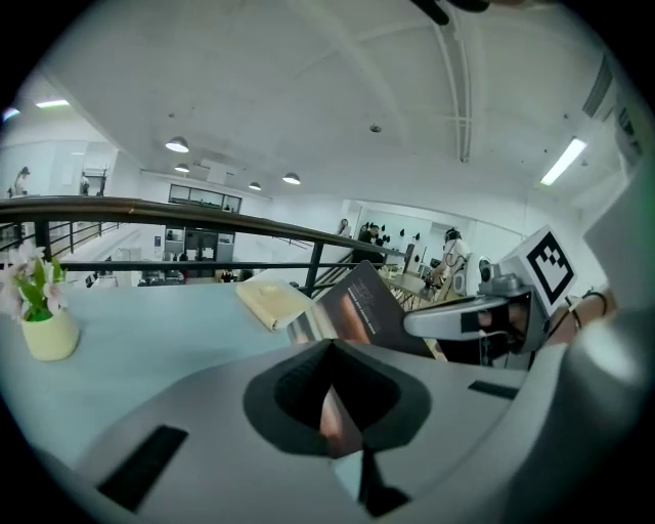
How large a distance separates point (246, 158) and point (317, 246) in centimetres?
593.0

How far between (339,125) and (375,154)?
1233mm

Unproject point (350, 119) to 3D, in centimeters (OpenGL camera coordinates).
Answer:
(49.6, 302.1, -254.4)

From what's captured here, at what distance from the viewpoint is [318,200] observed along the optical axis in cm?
529.7

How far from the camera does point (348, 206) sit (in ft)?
15.558

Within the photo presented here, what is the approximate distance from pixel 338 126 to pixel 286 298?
13.142 ft

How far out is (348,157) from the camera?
3.961 meters

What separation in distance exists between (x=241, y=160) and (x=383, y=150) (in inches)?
197.32

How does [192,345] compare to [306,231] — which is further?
[306,231]

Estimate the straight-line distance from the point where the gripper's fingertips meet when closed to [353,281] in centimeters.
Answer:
9.7

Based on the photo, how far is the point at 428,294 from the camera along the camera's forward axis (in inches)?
50.84

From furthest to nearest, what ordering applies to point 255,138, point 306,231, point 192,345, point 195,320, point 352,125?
point 255,138 → point 352,125 → point 306,231 → point 195,320 → point 192,345

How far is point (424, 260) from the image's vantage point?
15.079 ft

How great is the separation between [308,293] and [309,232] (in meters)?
0.423

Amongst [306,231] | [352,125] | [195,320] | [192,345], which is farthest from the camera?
[352,125]

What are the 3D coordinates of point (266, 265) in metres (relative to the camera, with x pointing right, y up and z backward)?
(-0.312, -0.019, -0.764)

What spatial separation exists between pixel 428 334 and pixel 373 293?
7.6 cm

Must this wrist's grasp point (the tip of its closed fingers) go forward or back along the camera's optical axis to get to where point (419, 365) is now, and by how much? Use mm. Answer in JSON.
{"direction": "back", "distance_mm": 53}

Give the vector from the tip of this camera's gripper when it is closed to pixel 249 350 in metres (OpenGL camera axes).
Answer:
(-0.170, -0.132, -0.165)

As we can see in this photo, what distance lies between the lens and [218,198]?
526.0cm

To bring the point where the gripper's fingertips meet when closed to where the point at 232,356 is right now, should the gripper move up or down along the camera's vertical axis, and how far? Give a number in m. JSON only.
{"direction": "down", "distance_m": 0.133}

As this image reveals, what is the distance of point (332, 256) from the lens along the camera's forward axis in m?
3.515

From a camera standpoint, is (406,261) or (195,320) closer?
(195,320)

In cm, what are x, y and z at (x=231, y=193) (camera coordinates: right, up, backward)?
(-396.0, 283.4, -551.5)

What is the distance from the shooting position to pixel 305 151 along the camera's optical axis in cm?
414.0

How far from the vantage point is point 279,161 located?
15.918 feet

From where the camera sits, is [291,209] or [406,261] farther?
[291,209]
